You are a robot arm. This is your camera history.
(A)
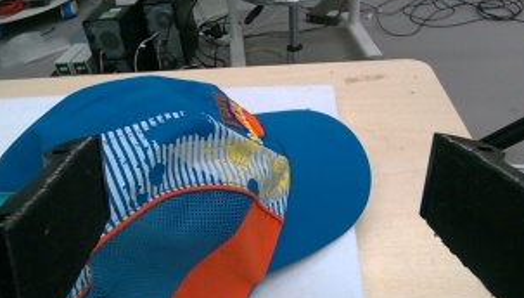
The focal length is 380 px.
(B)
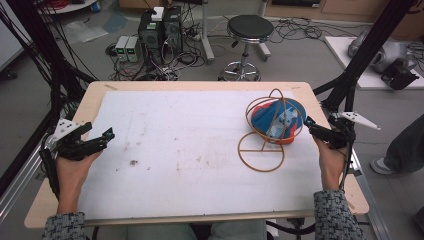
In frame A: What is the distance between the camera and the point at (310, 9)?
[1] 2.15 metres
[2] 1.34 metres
[1]
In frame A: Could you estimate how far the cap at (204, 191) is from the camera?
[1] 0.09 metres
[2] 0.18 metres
[2]
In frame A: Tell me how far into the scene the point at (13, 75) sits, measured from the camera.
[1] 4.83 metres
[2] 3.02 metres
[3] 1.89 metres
[3]
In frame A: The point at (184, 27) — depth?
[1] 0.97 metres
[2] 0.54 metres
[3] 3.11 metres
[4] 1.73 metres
[4]
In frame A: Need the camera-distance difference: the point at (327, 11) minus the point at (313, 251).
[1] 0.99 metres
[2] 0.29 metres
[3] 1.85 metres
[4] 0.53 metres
[3]
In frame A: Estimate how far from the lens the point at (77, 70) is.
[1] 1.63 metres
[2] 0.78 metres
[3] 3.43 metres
[1]
